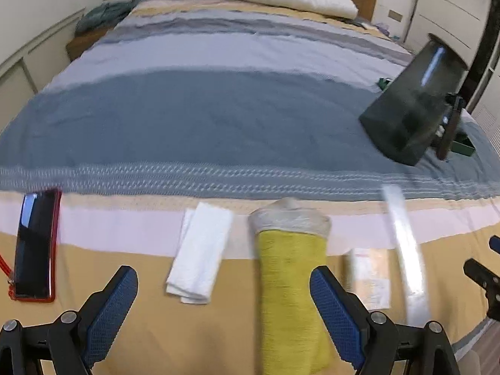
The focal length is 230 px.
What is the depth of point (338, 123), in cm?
34.2
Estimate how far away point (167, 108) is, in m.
0.349
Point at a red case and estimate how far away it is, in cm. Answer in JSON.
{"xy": [34, 246], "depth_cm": 21.9}
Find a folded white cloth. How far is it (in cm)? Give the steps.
Location: (200, 256)
Edge pixels: (177, 248), (221, 260)
Size in the image = √((221 − 177)² + (260 − 248)²) = 46 px
Physical size ≈ 4.7 cm
Depth = focal length × physical size / size in the image = 230 × 4.7 / 46 = 23.5 cm
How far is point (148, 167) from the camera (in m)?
0.285
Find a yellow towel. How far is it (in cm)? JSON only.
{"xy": [289, 298], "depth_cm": 18.3}
